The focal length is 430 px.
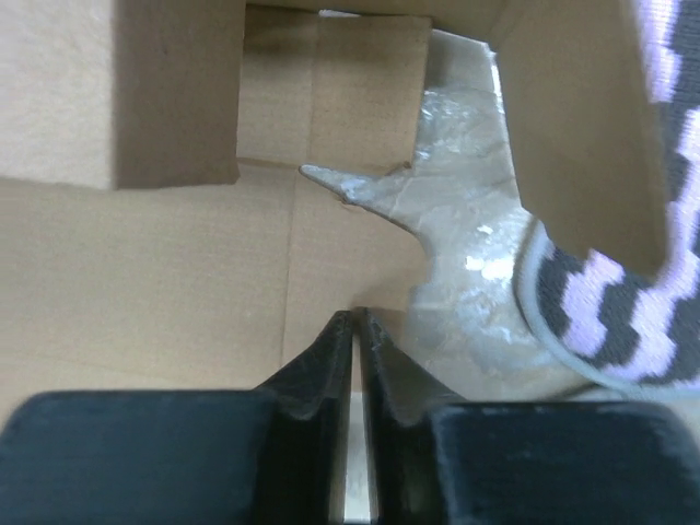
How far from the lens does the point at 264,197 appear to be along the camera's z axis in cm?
15.2

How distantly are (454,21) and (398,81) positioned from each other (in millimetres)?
24

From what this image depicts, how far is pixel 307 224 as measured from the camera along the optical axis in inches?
6.02

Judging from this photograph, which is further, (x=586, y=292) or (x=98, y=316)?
(x=98, y=316)

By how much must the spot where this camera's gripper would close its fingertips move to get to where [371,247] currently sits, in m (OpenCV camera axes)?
(0.006, -0.025, 0.003)

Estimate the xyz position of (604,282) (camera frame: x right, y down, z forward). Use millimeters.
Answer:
(74, 4, 128)

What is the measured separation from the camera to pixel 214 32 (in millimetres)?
80

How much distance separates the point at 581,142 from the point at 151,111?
70 mm

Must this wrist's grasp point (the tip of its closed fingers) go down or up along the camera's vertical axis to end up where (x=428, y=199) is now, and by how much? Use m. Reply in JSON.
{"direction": "up", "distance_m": 0.041}

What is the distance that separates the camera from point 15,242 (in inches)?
6.71

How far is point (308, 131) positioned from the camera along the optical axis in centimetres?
14.5

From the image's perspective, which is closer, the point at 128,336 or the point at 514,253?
the point at 514,253

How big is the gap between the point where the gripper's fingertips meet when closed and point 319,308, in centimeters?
1.7

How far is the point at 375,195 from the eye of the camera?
147 mm

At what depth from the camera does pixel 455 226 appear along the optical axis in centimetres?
14.6

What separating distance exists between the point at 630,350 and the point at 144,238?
0.172 metres

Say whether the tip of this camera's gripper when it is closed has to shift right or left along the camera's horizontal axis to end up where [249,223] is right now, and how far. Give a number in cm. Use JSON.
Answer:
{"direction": "left", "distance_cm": 3.8}

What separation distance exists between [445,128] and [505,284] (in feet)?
0.186

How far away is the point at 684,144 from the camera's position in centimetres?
11.4

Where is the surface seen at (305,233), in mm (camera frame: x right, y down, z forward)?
(-19, -13, 154)

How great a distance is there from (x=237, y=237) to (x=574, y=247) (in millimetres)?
112

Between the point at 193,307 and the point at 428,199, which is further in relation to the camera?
the point at 193,307

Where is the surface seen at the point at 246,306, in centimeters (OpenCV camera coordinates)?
(-4.3, 1.4, 16.4)

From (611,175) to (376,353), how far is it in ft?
0.201

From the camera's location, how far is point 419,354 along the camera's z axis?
160 mm
